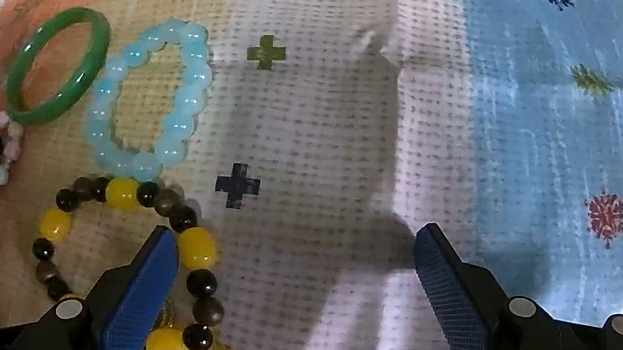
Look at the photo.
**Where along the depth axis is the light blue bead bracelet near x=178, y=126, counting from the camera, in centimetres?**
Roughly 14.3 cm

